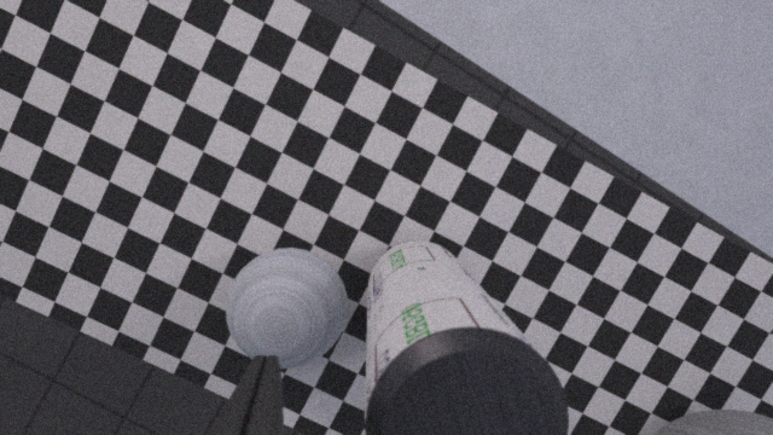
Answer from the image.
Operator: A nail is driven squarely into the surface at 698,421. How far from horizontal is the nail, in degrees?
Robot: 0
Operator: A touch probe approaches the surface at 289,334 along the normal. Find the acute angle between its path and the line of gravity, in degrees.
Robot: 11
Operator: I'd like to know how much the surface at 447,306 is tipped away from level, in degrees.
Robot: 90
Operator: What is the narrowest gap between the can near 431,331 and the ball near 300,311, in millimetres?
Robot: 10
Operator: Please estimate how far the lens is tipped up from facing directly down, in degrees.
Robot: 7
